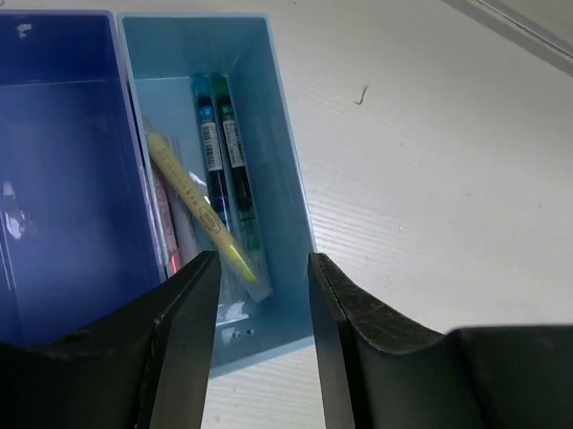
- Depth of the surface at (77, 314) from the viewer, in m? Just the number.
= 0.218
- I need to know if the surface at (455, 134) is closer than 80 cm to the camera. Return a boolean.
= True
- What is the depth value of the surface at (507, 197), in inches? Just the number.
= 14.2
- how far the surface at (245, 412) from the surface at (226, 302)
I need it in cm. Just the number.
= 7.0
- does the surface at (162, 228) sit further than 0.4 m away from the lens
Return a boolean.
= False
